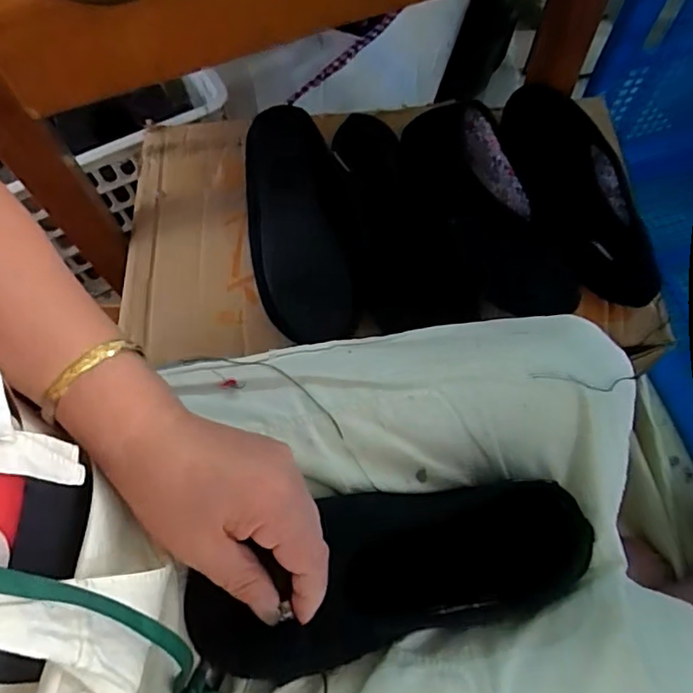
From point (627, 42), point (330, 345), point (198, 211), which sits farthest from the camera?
point (627, 42)

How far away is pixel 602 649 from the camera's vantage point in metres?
0.33

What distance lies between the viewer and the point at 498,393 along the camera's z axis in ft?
1.28

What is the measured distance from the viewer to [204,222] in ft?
2.05

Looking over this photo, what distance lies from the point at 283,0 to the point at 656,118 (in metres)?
0.67

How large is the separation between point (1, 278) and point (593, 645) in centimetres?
37.6

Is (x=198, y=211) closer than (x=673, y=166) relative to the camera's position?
Yes

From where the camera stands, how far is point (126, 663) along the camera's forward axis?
0.769 ft

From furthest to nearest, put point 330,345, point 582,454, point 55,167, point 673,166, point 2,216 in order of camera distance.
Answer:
1. point 673,166
2. point 55,167
3. point 330,345
4. point 582,454
5. point 2,216

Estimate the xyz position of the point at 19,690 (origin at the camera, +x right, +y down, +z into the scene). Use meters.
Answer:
(-0.127, 0.134, 0.225)

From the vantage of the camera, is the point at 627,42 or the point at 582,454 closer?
the point at 582,454

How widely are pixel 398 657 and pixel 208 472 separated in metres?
0.17

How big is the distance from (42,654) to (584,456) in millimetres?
329

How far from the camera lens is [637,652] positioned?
329 millimetres

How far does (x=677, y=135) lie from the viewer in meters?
0.91

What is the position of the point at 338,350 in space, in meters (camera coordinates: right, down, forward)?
(-0.006, 0.003, 0.430)

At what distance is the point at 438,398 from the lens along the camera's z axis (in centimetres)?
39.1

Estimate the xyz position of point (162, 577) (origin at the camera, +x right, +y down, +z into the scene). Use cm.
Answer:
(-8.6, 10.8, 27.0)

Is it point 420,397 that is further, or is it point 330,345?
point 330,345

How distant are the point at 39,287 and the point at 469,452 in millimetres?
277

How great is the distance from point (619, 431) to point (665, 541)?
41.5 cm

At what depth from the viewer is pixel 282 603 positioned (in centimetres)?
30.4

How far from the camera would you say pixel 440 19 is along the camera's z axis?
2.964ft
